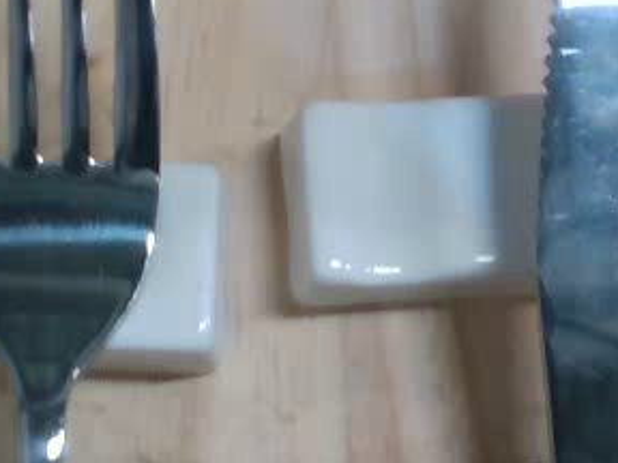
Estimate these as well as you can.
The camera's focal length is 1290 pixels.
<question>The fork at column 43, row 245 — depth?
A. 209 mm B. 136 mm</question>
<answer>A</answer>
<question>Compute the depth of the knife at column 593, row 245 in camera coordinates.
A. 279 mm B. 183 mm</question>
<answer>B</answer>
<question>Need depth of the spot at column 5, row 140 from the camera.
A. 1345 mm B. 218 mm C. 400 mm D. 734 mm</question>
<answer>B</answer>
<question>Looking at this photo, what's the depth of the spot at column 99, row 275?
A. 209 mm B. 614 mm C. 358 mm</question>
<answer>A</answer>
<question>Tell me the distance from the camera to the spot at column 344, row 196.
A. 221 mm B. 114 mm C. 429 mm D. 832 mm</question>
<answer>A</answer>
